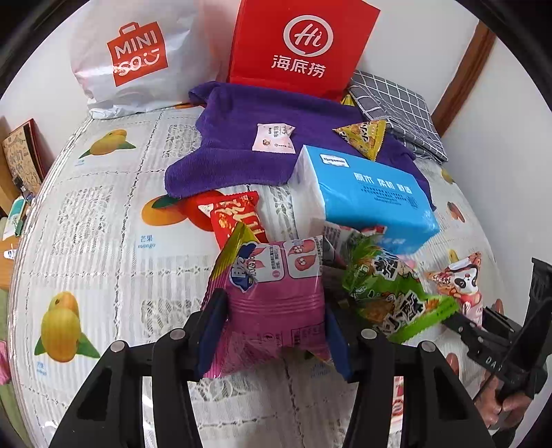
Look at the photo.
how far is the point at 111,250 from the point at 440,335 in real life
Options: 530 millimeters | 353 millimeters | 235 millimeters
353 millimeters
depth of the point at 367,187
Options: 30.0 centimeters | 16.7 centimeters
16.7 centimeters
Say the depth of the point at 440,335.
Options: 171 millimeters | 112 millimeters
171 millimeters
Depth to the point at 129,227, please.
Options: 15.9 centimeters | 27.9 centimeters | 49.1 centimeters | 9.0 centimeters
15.9 centimeters
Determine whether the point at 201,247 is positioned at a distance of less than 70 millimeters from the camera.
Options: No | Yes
No
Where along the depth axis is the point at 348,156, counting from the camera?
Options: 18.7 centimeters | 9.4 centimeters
18.7 centimeters
